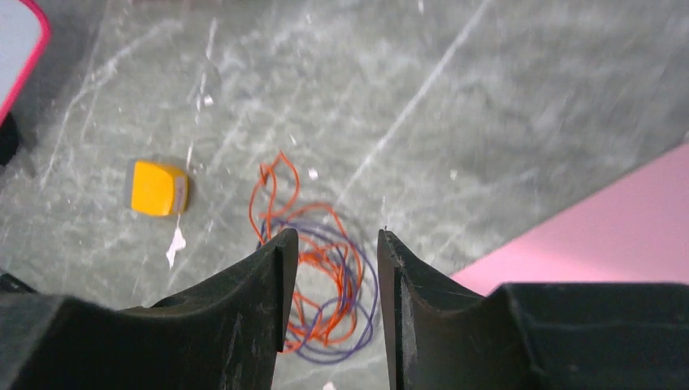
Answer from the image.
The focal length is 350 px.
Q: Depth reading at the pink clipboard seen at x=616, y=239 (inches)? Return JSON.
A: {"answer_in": 7.5}
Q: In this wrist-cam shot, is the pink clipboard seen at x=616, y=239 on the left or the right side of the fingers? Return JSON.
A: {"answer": "right"}
